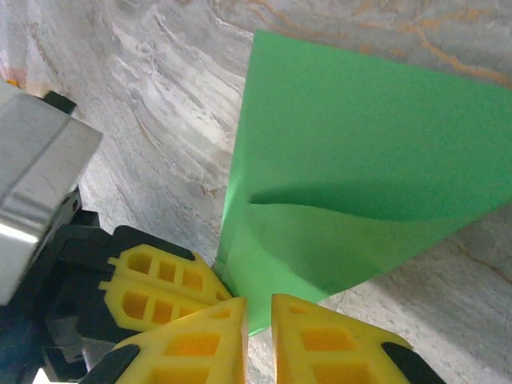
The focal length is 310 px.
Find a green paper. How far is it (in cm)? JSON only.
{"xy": [366, 156], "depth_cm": 9.5}
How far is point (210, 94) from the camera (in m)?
0.14
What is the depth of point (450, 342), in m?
0.09
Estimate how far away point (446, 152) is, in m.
0.08
